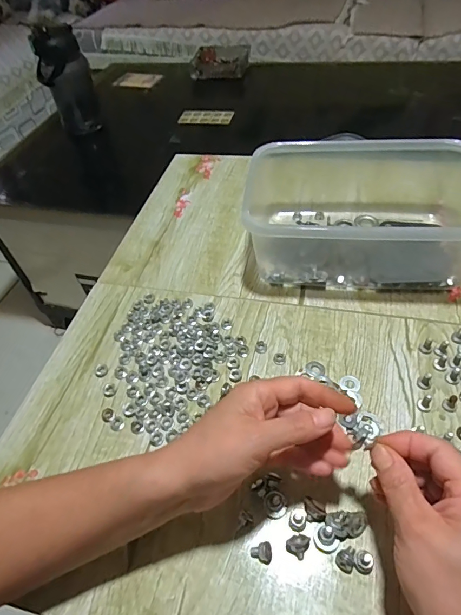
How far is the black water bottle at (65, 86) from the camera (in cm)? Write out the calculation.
Edge pixels: (52, 26), (78, 136)
Physical span ≈ 25.5 cm
Span in the image = sqrt((78 - 52)^2 + (136 - 26)^2) = 113 px
Focal length ≈ 410 px
Distance = focal length * physical span / span in the image = 410 * 25.5 / 113 = 92.5 cm
